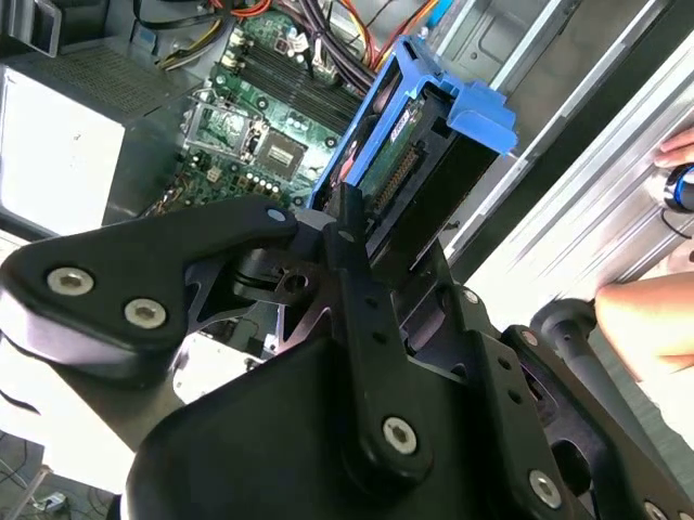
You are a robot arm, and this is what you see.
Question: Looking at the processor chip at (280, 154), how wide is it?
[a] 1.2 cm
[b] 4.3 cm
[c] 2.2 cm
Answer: b

